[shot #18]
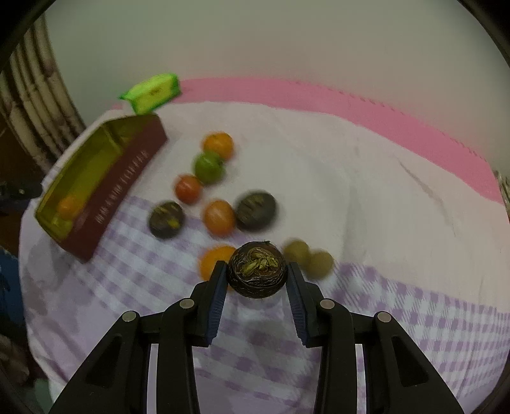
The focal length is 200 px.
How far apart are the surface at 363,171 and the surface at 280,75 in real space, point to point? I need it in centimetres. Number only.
32.9

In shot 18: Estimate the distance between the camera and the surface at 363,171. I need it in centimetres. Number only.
22.4

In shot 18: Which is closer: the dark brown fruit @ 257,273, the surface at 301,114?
dark brown fruit @ 257,273

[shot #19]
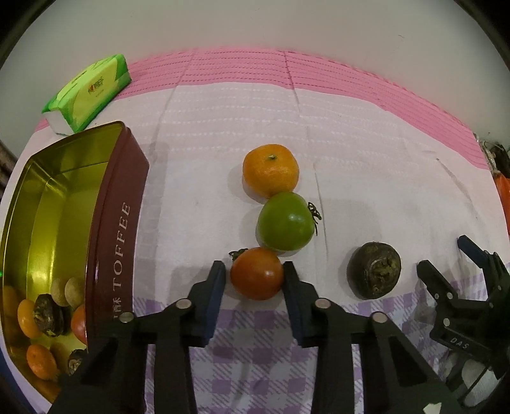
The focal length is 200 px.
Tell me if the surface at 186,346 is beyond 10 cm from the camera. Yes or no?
No.

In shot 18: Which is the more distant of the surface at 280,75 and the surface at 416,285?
surface at 280,75

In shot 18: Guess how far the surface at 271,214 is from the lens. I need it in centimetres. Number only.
17.8

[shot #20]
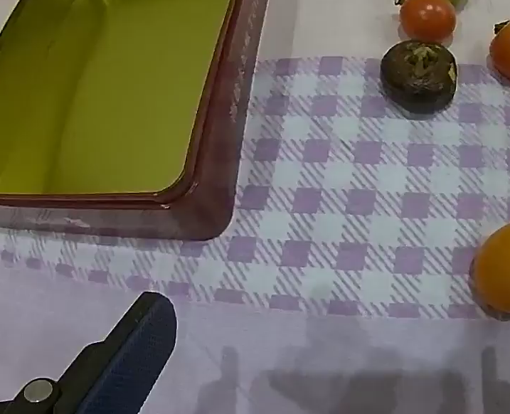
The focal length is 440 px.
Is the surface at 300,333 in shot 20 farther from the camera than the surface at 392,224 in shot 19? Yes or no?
Yes.

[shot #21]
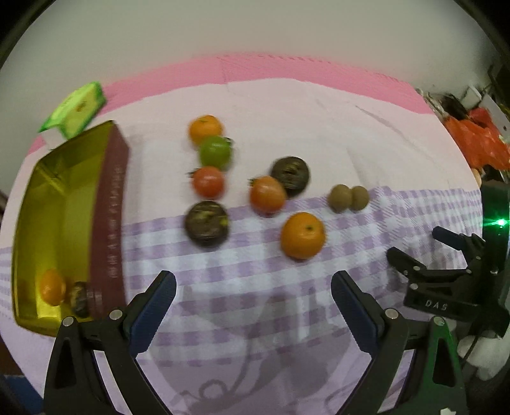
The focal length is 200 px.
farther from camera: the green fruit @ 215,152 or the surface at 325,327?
green fruit @ 215,152

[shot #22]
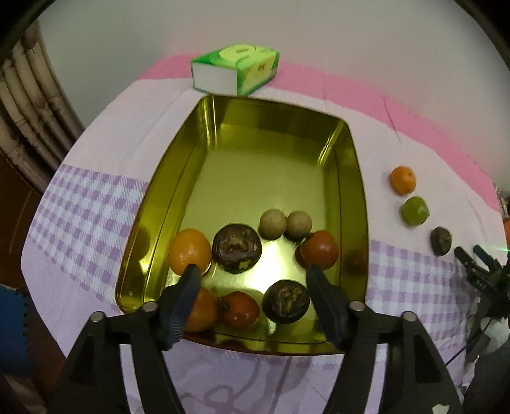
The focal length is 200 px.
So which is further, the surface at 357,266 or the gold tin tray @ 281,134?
gold tin tray @ 281,134

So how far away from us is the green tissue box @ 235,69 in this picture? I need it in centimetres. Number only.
21.8

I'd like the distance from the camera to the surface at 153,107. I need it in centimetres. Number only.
25.7

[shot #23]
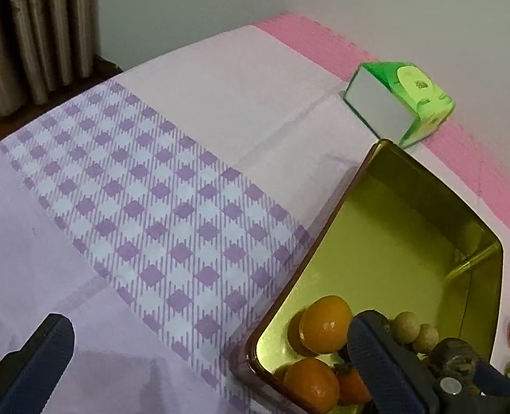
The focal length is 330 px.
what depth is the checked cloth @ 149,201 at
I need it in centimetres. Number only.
24.2

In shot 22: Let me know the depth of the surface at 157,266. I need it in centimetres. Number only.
16.1

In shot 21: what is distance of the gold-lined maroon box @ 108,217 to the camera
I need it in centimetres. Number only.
14.6

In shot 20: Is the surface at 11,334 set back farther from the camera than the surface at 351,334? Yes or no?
Yes.

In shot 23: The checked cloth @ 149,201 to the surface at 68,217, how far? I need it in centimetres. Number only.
6.5

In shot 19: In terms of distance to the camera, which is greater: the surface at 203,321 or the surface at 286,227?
surface at 286,227

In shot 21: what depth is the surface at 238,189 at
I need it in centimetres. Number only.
19.7

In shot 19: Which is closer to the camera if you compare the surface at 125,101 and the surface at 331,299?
surface at 331,299

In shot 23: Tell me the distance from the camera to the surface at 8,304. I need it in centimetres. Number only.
16.7

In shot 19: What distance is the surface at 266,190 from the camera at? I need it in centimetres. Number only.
13.2

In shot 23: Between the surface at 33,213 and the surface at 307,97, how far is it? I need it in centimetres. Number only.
31.3

